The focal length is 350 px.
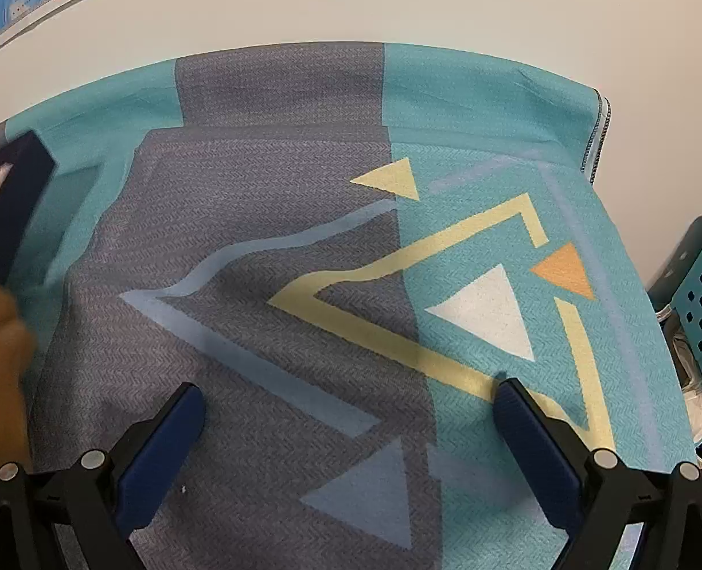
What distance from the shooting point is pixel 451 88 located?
237 millimetres

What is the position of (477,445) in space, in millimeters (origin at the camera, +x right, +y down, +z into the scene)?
(41, 52, 101)

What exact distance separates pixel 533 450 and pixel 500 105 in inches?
10.30

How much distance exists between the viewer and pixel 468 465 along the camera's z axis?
0.10 metres

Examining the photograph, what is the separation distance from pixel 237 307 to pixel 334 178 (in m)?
0.09

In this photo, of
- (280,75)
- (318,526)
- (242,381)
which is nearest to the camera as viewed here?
(318,526)

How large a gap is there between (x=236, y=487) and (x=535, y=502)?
0.10 meters

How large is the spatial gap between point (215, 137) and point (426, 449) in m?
0.21

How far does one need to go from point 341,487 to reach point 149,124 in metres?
0.31

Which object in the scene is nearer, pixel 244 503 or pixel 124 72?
pixel 244 503

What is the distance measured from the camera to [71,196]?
18.4cm

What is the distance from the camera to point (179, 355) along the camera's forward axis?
0.390 feet

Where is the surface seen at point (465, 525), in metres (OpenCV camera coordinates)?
(0.036, 0.074, 0.086)

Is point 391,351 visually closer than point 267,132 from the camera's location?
Yes

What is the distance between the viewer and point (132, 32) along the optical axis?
7.91 inches

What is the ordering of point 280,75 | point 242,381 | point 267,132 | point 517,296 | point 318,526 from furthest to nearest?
point 280,75, point 267,132, point 517,296, point 242,381, point 318,526

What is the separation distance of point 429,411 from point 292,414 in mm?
45

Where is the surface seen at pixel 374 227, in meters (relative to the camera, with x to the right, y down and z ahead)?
(0.011, -0.026, 0.158)

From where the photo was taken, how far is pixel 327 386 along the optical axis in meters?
0.11

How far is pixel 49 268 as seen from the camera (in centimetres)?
14.6

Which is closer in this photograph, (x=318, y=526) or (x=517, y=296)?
(x=318, y=526)

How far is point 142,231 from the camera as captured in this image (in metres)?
0.16

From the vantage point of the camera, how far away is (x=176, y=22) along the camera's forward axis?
0.665 ft
